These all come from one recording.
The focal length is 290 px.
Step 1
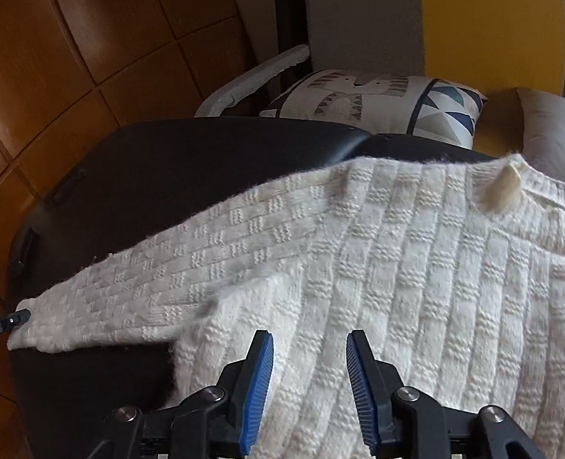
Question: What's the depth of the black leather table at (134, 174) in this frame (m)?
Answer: 0.472 m.

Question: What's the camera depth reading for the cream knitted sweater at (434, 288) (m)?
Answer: 0.156 m.

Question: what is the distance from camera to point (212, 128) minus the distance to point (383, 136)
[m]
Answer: 0.166 m.

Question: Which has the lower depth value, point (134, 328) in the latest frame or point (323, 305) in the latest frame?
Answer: Point (323, 305) in the latest frame.

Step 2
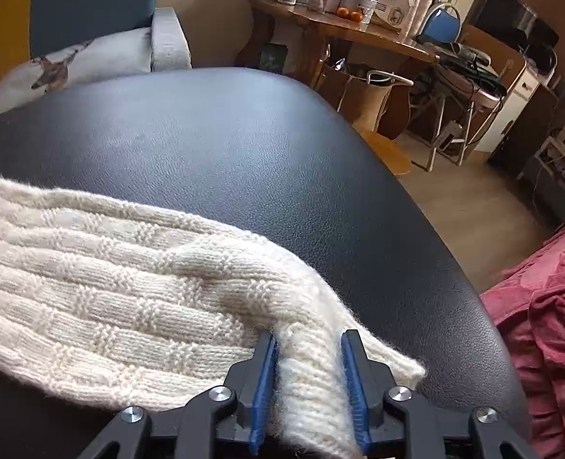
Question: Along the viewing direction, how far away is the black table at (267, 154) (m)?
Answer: 0.240 m.

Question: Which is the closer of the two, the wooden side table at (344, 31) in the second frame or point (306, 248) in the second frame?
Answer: Point (306, 248) in the second frame.

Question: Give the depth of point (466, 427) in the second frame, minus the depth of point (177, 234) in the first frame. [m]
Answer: -0.202 m.

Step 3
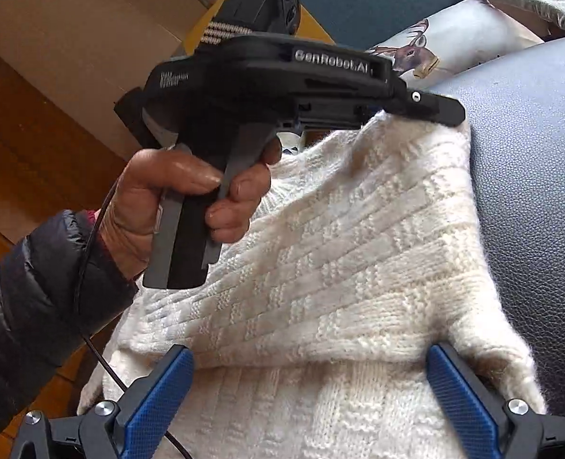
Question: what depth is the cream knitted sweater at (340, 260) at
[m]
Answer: 0.152 m.

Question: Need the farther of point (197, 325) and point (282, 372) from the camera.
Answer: Point (197, 325).

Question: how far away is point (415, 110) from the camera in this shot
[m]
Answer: 0.144 m.

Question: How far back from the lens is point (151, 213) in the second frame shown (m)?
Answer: 0.165 m.

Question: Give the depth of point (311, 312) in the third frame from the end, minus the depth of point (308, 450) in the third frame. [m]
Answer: 0.066 m.

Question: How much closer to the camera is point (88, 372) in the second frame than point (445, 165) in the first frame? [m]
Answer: 0.108 m.

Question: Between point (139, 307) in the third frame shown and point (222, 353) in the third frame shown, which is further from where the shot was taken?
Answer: Point (139, 307) in the third frame shown.

